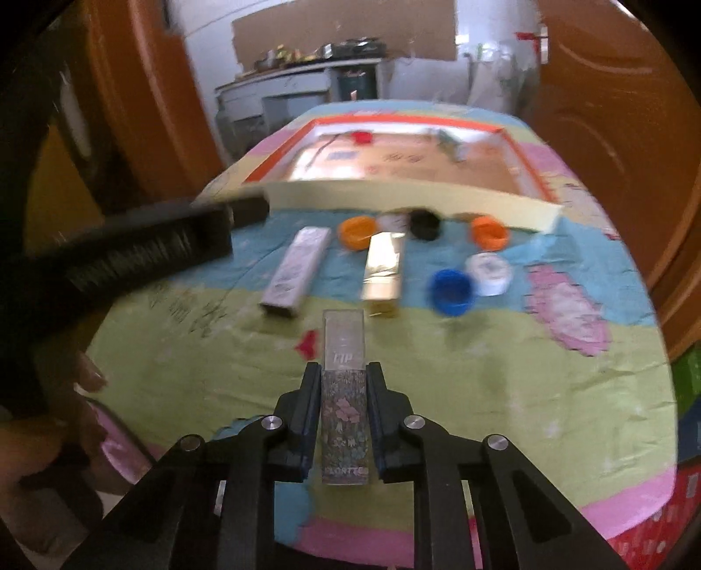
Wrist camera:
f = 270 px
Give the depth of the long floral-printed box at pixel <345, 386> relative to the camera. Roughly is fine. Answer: about 4 in
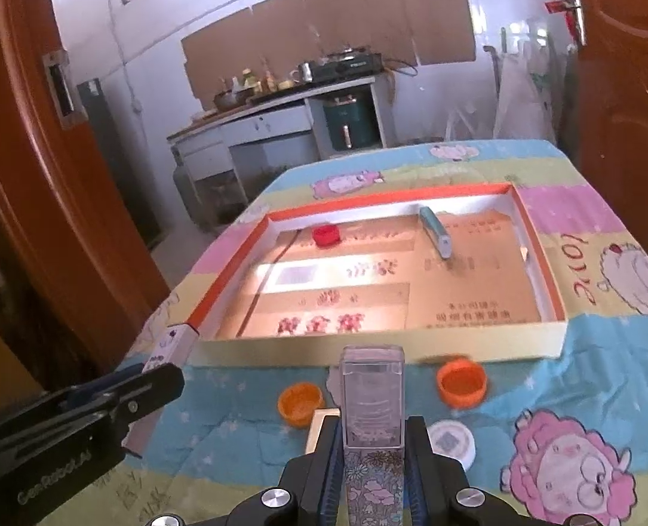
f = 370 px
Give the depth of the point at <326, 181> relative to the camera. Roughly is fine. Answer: about 25 in
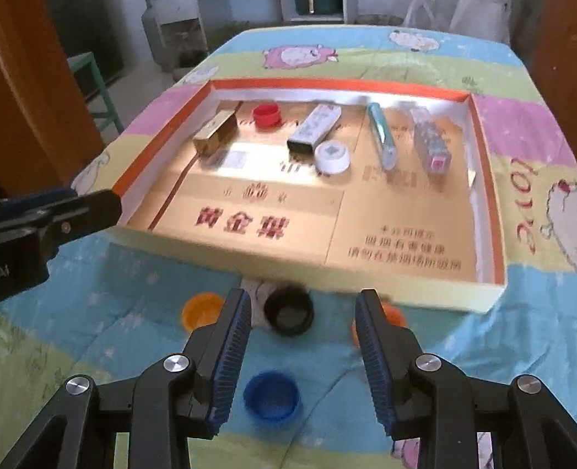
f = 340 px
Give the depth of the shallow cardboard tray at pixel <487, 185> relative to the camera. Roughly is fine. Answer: about 9 in
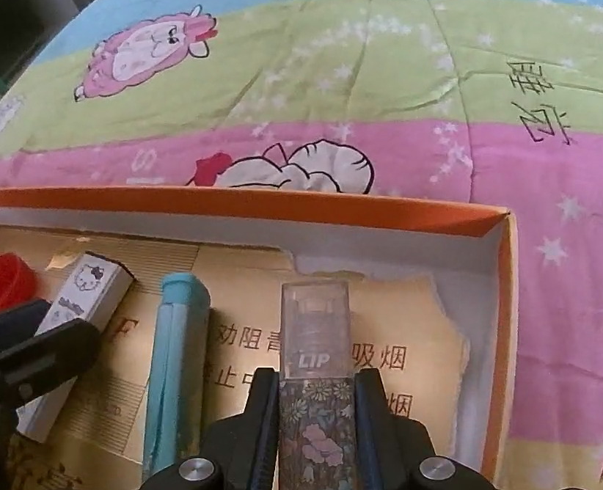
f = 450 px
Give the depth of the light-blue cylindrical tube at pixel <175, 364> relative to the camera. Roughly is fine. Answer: about 5 in
